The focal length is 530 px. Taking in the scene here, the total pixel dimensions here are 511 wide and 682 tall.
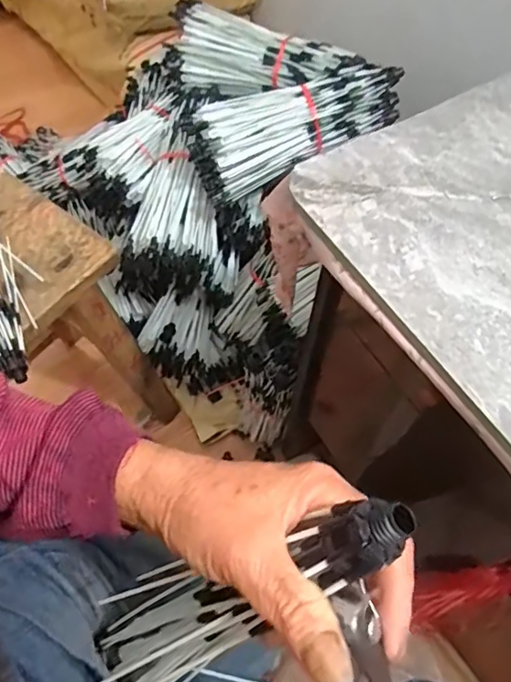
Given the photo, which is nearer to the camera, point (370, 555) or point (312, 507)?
point (370, 555)

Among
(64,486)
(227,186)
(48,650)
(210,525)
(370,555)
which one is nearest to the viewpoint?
(370,555)

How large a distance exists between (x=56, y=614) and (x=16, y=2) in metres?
2.125

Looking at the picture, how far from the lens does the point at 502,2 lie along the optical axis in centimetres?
148.7

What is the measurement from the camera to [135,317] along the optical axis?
118.5 cm

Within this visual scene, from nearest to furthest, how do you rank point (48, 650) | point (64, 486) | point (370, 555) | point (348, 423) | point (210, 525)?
point (370, 555), point (210, 525), point (64, 486), point (48, 650), point (348, 423)

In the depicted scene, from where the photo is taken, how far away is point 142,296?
1166mm

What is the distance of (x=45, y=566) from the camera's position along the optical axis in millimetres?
407

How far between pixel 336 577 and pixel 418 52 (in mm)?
1610

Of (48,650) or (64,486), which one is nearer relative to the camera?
(64,486)

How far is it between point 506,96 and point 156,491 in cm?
46.1

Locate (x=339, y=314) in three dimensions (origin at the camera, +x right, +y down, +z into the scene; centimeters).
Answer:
(18.5, -5.8, 117.4)

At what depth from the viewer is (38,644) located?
1.075ft

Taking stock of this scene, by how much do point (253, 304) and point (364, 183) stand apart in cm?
59.5

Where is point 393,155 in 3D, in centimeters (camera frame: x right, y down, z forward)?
(11.4, -15.4, 44.1)

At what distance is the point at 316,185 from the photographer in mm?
419

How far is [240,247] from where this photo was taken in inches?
40.59

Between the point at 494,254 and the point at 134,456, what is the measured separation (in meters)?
0.297

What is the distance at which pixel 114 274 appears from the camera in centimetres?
112.4

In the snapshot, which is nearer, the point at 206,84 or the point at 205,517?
the point at 205,517

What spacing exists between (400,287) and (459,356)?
6.3 cm

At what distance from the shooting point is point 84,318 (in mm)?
752

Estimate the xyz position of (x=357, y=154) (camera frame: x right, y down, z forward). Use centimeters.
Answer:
(8.5, -15.5, 44.1)
